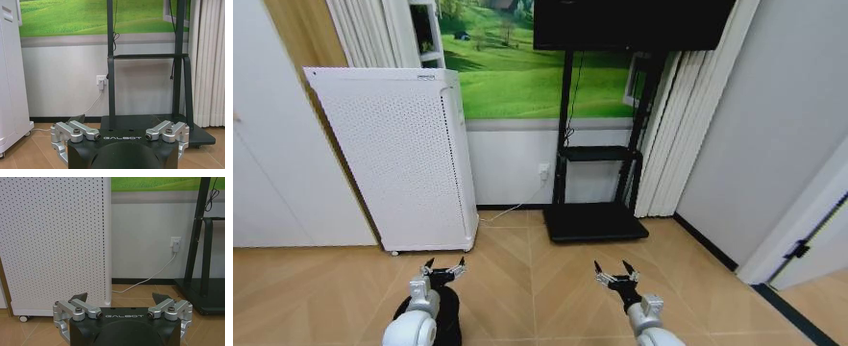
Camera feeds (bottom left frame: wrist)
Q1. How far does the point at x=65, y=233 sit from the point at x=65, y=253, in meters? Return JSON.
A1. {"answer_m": 0.092}

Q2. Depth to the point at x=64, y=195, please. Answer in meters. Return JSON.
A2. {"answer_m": 0.589}

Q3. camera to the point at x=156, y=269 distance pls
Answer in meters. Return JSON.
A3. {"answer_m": 1.224}

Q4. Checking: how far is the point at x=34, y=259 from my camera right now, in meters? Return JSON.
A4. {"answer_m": 0.684}

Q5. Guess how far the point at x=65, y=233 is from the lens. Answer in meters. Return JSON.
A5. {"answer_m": 0.639}

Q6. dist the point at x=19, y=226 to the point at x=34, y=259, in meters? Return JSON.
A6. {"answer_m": 0.161}

